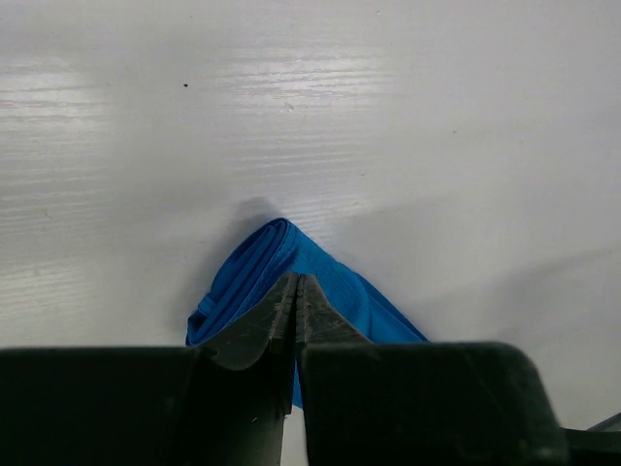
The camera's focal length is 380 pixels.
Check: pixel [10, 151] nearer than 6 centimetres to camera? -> No.
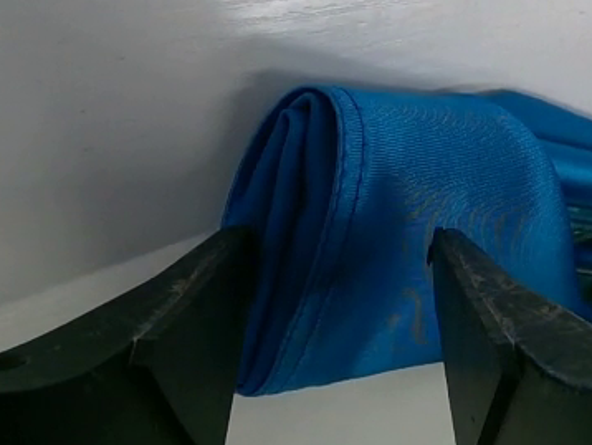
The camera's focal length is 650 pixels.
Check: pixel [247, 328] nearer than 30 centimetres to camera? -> Yes.
